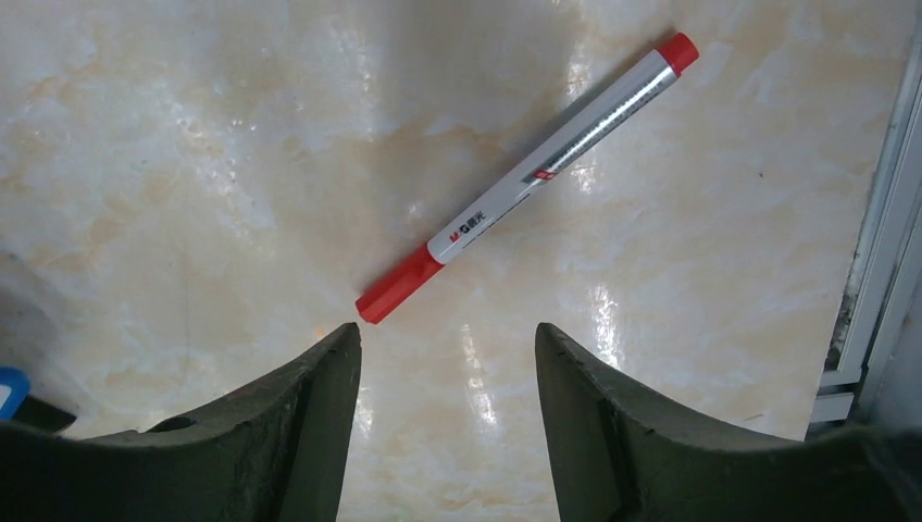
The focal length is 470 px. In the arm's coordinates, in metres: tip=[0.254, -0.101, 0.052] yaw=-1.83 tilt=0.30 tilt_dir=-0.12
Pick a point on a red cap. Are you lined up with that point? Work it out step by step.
Red cap: pixel (395, 287)
Spot straight below the gripper: (454, 264)
Error right in the image ≈ -0.022 m
Error up in the image ≈ -0.006 m
Image right, in the arm's axes = (cos(yaw), sin(yaw)) = (cos(-1.83), sin(-1.83)) = (-0.256, -0.967)
Image up, in the arm's axes = (-sin(yaw), cos(yaw)) = (0.967, -0.256)
Move = error right × image right + error up × image up = -0.022 × (-0.256, -0.967) + (-0.006) × (0.967, -0.256) = (0.000, 0.023) m
Target = tip + move = (0.254, -0.101) + (0.000, 0.023) = (0.254, -0.078) m
Distance to move = √(0.000² + 0.023²) = 0.023 m
Lined up (within 0.02 m)? 0.023 ≥ 0.02, so no
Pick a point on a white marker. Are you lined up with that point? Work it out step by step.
White marker: pixel (661, 65)
Spot straight below the gripper: (454, 264)
Error right in the image ≈ 0.056 m
Error up in the image ≈ 0.076 m
Image right, in the arm's axes = (cos(yaw), sin(yaw)) = (cos(-1.83), sin(-1.83)) = (-0.256, -0.967)
Image up, in the arm's axes = (-sin(yaw), cos(yaw)) = (0.967, -0.256)
Move = error right × image right + error up × image up = 0.056 × (-0.256, -0.967) + 0.076 × (0.967, -0.256) = (0.059, -0.074) m
Target = tip + move = (0.254, -0.101) + (0.059, -0.074) = (0.313, -0.175) m
Distance to move = √(0.059² + (-0.074)²) = 0.095 m
Lined up (within 0.02 m)? 0.095 ≥ 0.02, so no
